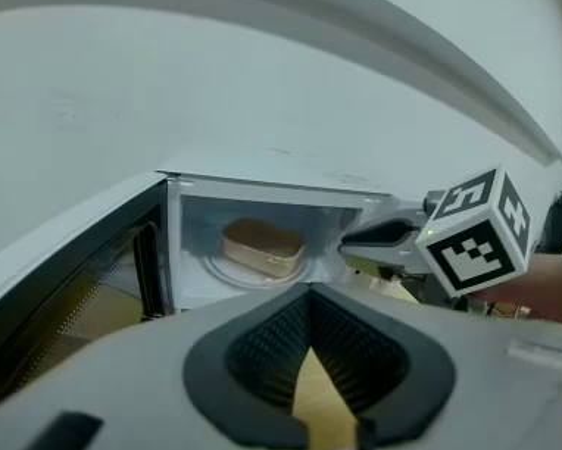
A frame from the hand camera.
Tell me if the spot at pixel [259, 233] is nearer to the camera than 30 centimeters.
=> No.
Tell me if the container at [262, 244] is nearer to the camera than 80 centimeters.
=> Yes.
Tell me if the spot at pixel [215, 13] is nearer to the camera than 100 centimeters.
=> Yes.
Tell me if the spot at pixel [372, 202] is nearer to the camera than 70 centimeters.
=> Yes.
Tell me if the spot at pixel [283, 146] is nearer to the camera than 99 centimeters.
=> Yes.
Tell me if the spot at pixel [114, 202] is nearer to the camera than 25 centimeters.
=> Yes.
